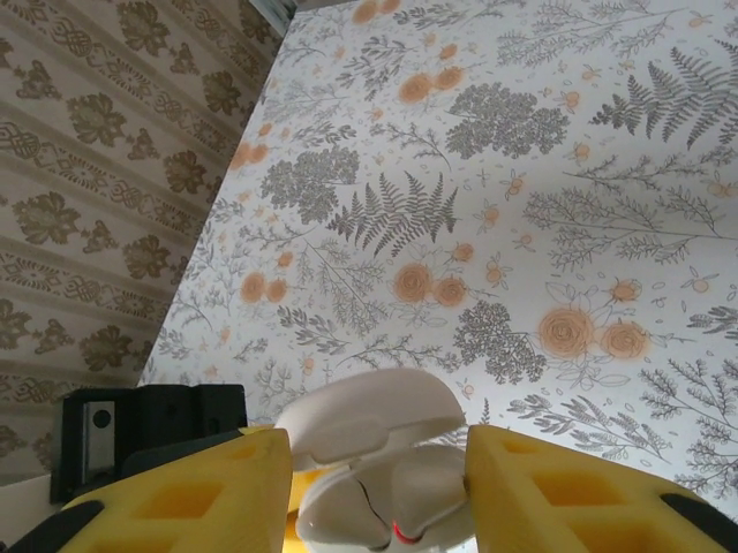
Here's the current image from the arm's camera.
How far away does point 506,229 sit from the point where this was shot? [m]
~0.410 m
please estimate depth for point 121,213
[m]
~0.626 m
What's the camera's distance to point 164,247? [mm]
~685 mm
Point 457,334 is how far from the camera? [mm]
~403 mm
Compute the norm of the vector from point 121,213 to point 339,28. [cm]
~40.3 cm
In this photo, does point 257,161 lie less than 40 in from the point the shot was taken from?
yep
